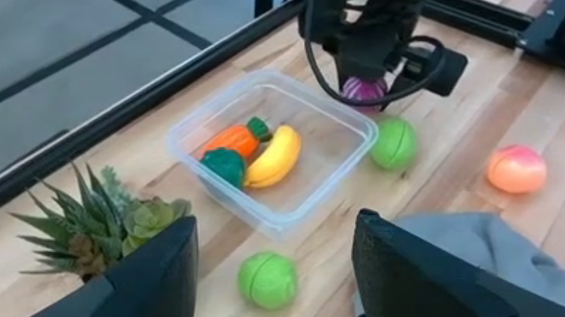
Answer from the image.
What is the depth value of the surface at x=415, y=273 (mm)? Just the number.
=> 78
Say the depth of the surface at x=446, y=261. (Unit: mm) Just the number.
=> 82
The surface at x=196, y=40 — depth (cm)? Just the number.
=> 216.3
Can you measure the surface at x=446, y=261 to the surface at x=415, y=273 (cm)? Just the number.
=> 0.7
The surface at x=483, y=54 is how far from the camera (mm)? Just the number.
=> 699
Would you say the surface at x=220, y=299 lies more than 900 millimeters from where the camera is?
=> no
